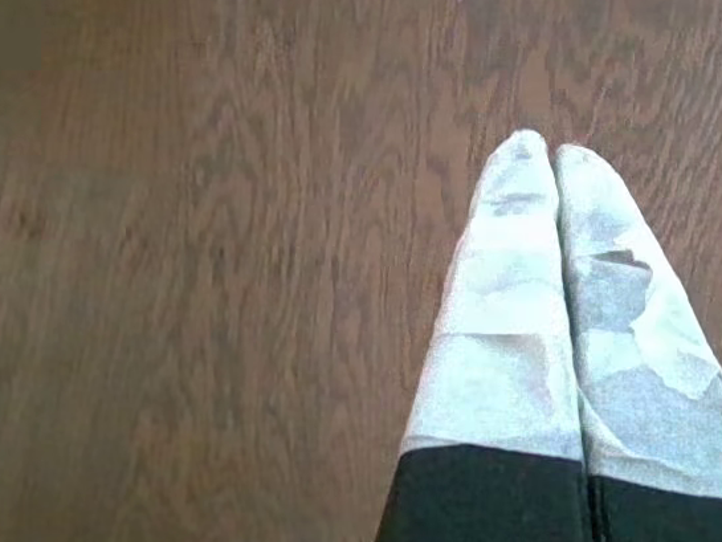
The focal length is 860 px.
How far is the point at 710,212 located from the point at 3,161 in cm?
53.0

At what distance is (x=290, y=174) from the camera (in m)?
0.645

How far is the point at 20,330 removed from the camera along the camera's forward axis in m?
0.654

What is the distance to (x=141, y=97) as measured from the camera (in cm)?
65.7

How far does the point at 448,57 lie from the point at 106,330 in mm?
322

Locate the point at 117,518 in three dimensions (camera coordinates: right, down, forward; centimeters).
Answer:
(-16.8, 17.3, 64.0)

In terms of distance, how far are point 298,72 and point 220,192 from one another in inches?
4.25

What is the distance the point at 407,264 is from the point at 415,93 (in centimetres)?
13.0

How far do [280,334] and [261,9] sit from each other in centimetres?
24.6

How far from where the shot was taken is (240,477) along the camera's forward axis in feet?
2.082

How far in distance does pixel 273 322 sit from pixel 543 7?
0.314 meters

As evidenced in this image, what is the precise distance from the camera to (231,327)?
64.2 cm

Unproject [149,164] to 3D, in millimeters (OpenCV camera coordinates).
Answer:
(-154, -80, 653)

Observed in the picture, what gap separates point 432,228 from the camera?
0.634 m

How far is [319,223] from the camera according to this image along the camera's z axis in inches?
25.23

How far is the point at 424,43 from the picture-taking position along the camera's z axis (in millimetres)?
641

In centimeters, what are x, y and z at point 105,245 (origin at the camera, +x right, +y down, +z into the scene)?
(-18.4, -2.0, 65.3)

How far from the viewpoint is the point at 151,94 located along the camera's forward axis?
656 mm
